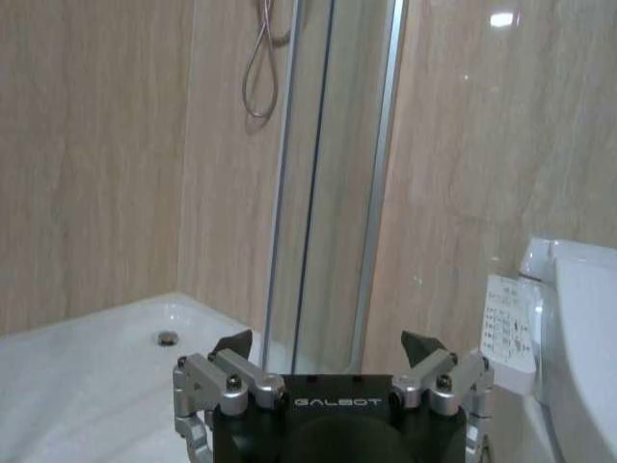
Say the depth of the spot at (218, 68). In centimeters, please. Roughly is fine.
127
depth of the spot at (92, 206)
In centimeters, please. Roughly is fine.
109
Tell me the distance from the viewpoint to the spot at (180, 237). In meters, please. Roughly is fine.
1.41
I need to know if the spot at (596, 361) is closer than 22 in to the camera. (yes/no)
yes
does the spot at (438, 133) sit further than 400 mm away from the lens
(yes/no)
yes
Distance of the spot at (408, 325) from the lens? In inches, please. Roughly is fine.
39
